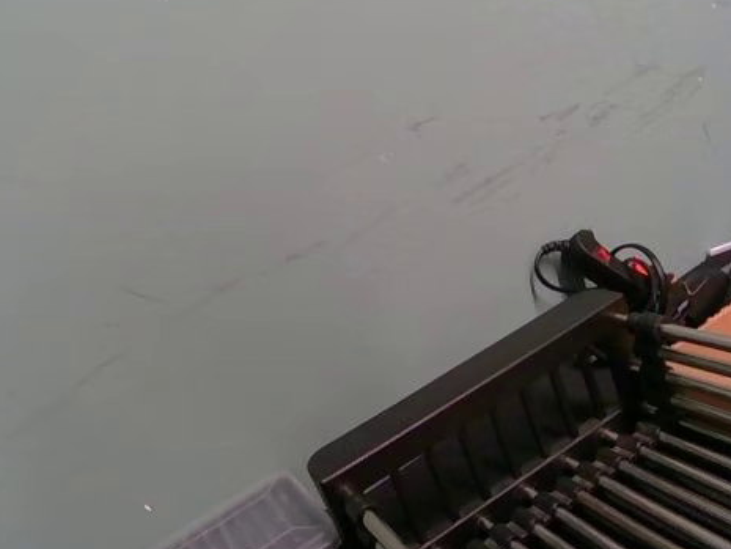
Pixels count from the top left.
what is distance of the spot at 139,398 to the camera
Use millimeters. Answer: 392
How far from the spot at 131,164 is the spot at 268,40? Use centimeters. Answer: 11.0
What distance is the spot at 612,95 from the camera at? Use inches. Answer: 19.6
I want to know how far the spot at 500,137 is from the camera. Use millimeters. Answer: 462
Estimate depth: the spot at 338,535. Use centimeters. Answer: 37.5
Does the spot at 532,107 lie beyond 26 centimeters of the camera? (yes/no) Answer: yes
